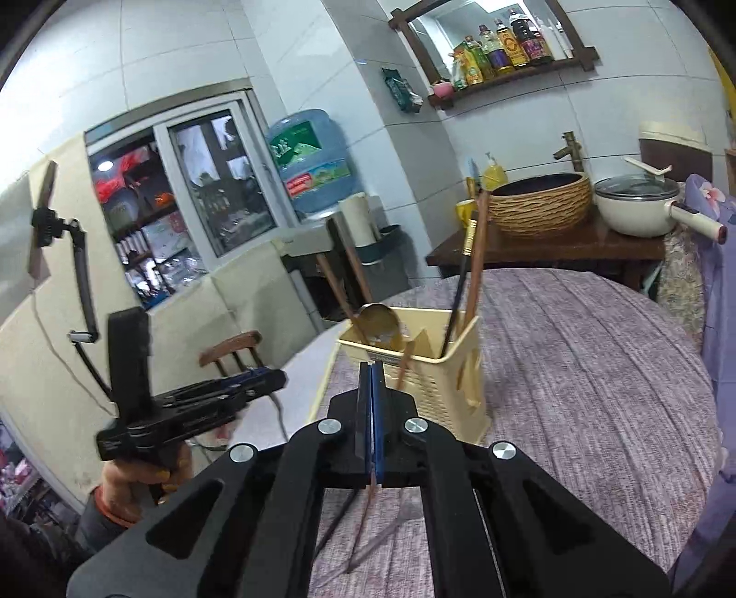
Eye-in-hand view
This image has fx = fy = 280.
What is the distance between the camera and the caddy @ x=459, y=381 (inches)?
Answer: 9.0in
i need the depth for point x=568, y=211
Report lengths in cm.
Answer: 60.5cm
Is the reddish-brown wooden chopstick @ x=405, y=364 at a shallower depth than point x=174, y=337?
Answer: yep
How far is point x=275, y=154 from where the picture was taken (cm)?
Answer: 90.4cm
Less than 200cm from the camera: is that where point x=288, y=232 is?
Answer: yep
